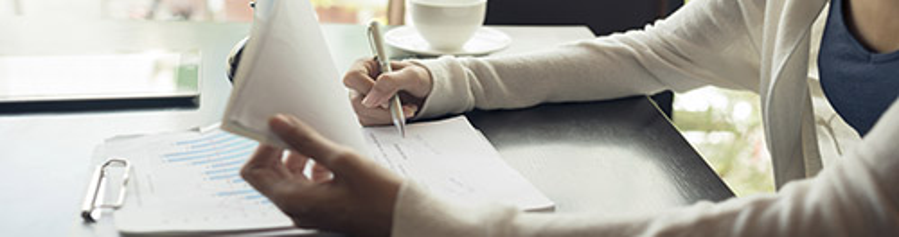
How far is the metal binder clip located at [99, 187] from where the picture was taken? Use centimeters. 127.1 centimeters
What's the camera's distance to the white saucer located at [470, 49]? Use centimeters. 180.1 centimeters
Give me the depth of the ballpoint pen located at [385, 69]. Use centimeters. 149.9 centimeters
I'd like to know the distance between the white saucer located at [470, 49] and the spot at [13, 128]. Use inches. 23.1 inches
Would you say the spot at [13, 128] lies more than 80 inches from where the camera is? no
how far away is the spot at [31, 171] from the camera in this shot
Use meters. 1.334 meters
